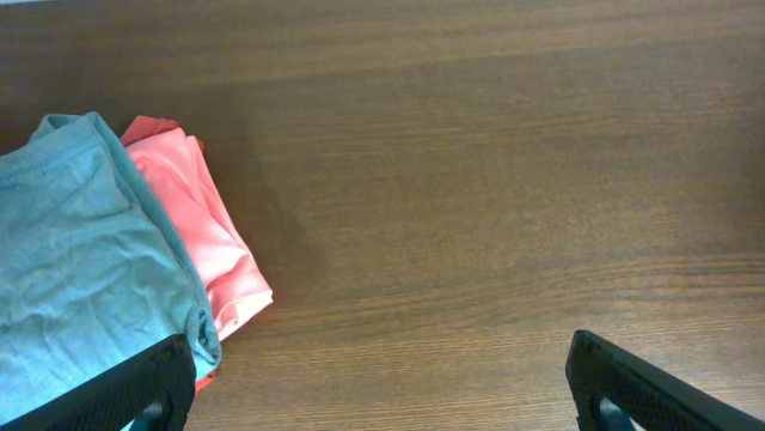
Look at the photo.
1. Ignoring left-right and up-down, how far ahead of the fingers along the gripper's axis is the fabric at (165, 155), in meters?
Looks like 0.233m.
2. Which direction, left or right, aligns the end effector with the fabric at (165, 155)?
Left for the fabric at (165, 155).
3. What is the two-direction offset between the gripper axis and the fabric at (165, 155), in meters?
It's 0.177m to the left and 0.021m down in the gripper's frame.
